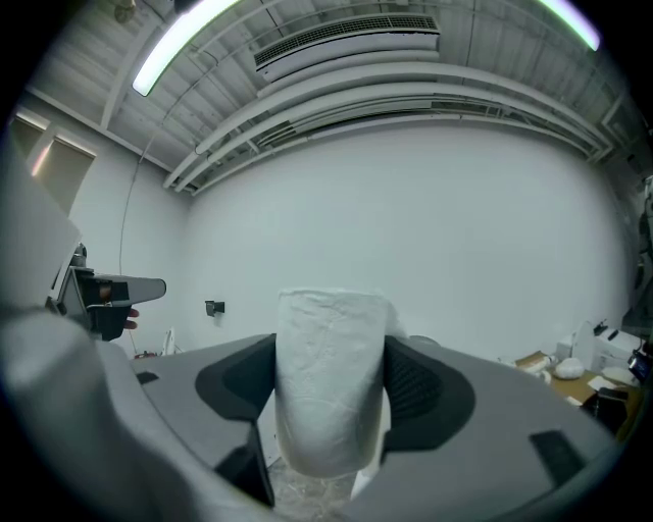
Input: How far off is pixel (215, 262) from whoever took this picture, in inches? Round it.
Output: That's 52 inches.
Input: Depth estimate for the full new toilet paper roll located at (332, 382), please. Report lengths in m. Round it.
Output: 0.07 meters, roughly.
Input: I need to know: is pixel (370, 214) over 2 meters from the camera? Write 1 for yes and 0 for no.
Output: 0
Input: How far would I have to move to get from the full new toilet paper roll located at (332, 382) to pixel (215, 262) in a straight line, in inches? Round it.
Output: approx 66 inches
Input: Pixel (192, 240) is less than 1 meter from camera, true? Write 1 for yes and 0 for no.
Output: 0
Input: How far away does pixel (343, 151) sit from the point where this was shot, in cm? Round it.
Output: 111 centimeters.
